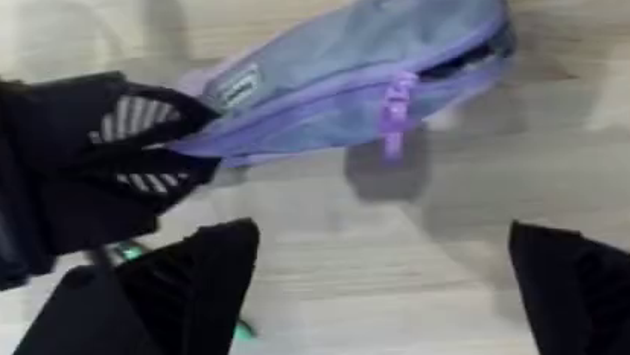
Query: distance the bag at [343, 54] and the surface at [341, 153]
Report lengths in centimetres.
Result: 10.8 centimetres
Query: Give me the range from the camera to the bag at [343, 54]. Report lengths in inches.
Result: 11.5 inches
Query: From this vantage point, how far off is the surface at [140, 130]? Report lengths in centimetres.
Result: 31.2 centimetres
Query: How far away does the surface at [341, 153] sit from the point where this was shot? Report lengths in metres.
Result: 0.388 metres
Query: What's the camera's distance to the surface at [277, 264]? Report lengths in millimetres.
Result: 414 millimetres
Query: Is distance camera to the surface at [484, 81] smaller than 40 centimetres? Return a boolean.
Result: True
